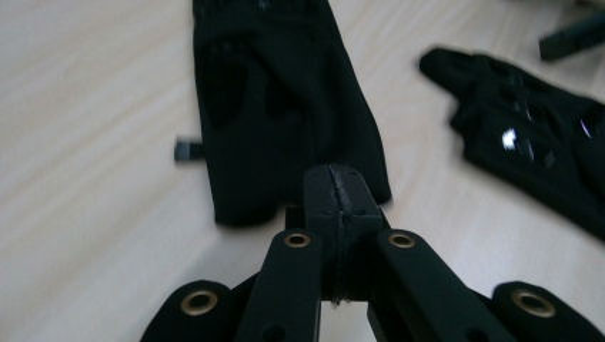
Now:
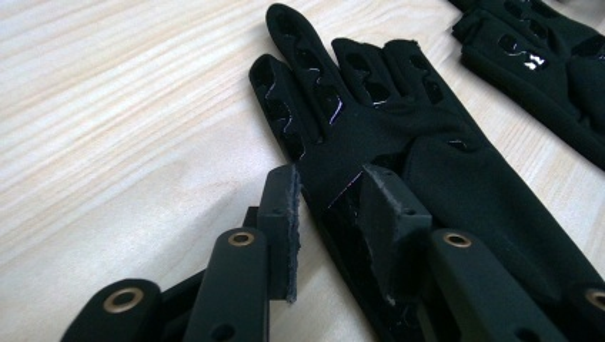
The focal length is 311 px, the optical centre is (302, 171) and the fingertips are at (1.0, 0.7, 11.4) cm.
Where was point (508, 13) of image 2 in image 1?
[503, 101]
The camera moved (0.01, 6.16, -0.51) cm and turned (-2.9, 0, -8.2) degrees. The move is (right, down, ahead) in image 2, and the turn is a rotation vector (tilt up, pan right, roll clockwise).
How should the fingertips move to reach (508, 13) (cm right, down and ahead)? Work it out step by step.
Same point in image 1: (503, 101)
Lens distortion: small
With the camera's turn undone = (503, 101) rotated by (2.9, 0, 8.2) degrees = (514, 114)
Disparity in y = 114 - 13 = 101 px
Pixels from centre = 114 - 171 = -57 px
Depth = (focal length * move down - pixels from centre * move ahead) / disparity = (311 * 6.16 - (-57) * (-0.51)) / 101 = (1915.76 - 29.07) / 101 = 1886.69 / 101 = 18.7 cm
Right of the camera ~ 12.5 cm
Down from the camera ~ -9.6 cm
From the fingertips = (right, down, depth) - fingertips = (12.5, -9.6, 18.7) - (1.0, 0.7, 11.4) = (11.5, -10.3, 7.3) cm
Between the fingers? no
